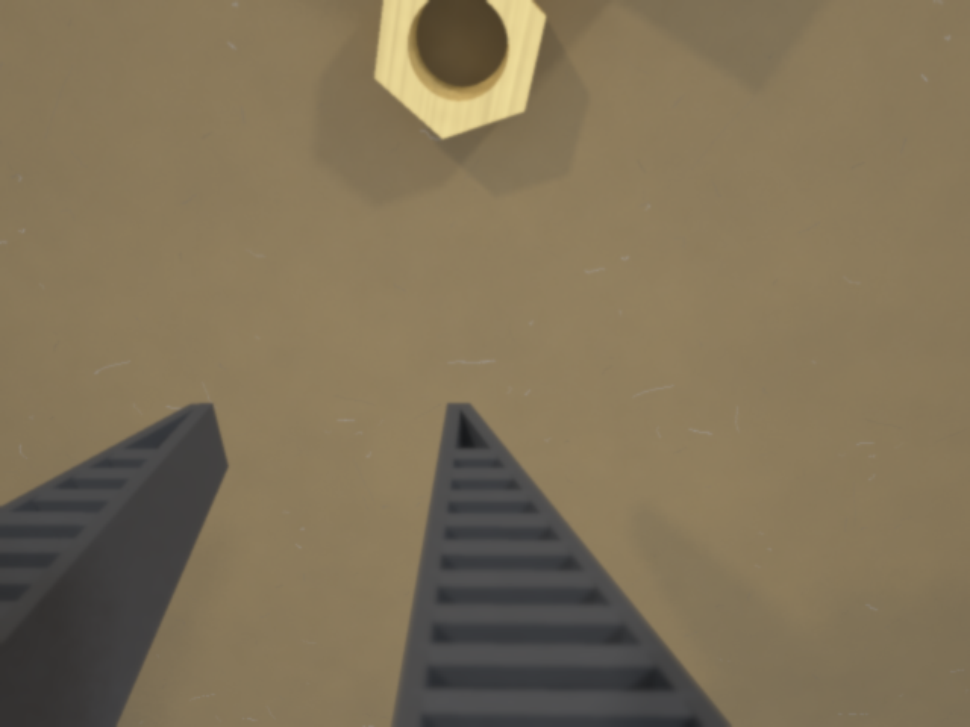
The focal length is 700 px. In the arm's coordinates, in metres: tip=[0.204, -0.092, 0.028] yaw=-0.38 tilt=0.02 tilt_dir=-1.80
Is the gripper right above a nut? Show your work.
Nut: pixel (446, 97)
Spot straight below the gripper: (389, 272)
Gap right in the image ≈ 0.019 m
Gap up in the image ≈ 0.047 m
Image right, in the arm's axes = (cos(yaw), sin(yaw)) = (cos(-0.38), sin(-0.38)) = (0.929, -0.371)
Image up, in the arm's axes = (-sin(yaw), cos(yaw)) = (0.371, 0.929)
Move = gap right × image right + gap up × image up = 0.019 × (0.929, -0.371) + 0.047 × (0.371, 0.929) = (0.035, 0.037) m
New position = tip + move = (0.204, -0.092) + (0.035, 0.037) = (0.239, -0.055) m
Length of the move = √(0.035² + 0.037²) = 0.051 m
Lined up (within 0.02 m)? 0.051 ≥ 0.02, so no
